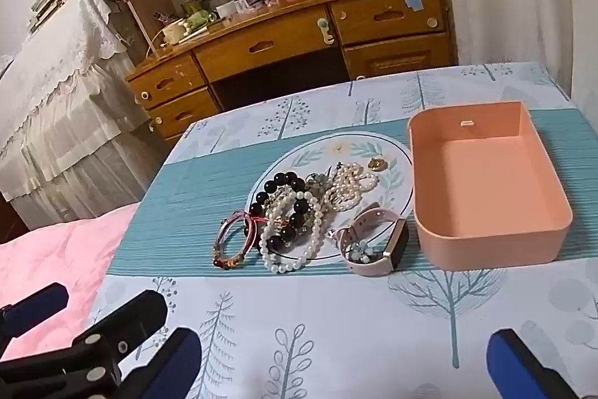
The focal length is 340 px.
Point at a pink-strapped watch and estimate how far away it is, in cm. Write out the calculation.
Pixel: (372, 264)
Endpoints: (346, 264), (405, 220)
Span in pixels = sqrt((405 - 346)^2 + (264 - 220)^2) = 74 px
True span: about 6.4 cm
Depth = focal length * true span / span in pixels = 340 * 6.4 / 74 = 29.4 cm
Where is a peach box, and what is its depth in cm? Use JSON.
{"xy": [490, 198], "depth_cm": 30.7}
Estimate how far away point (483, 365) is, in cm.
21.6
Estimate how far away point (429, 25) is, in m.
0.868
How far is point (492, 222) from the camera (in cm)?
28.9
